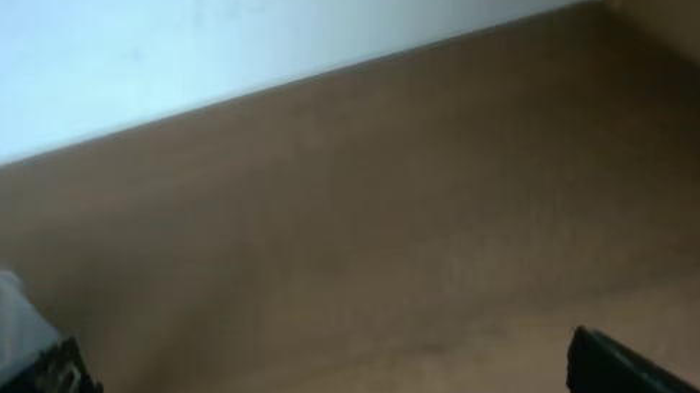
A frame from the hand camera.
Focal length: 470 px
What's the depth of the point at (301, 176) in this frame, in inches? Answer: Depth: 20.4 inches.
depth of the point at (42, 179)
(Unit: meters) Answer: That's 0.558 meters.
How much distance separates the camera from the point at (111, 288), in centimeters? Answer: Depth: 44.1 centimeters.
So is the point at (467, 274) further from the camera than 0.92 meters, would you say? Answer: no
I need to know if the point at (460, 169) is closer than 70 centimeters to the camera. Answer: yes
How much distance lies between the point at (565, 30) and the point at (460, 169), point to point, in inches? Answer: The distance is about 11.9 inches.
